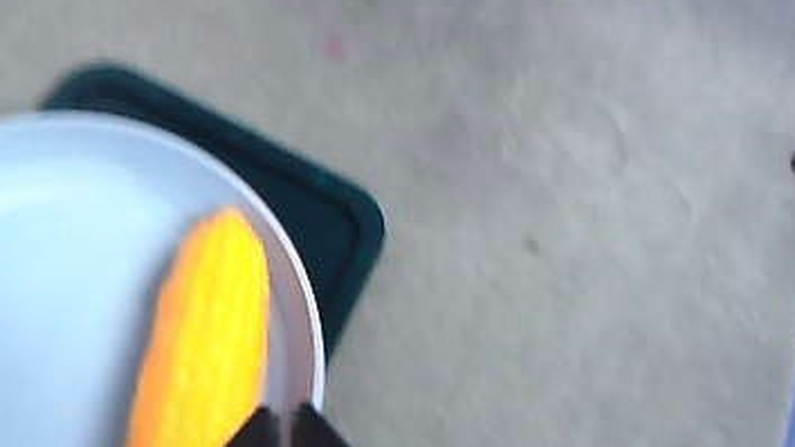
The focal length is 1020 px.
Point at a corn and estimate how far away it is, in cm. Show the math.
Location: (203, 371)
Opposite edges: (143, 368), (259, 393)
Size in pixels = sqrt((259 - 143)^2 + (393 - 368)^2) = 119 px
True size ≈ 4.6 cm
Depth = focal length * true size / size in pixels = 1020 * 4.6 / 119 = 39.4 cm
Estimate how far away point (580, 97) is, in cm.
51.6
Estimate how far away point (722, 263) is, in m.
0.483
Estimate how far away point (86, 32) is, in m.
0.494
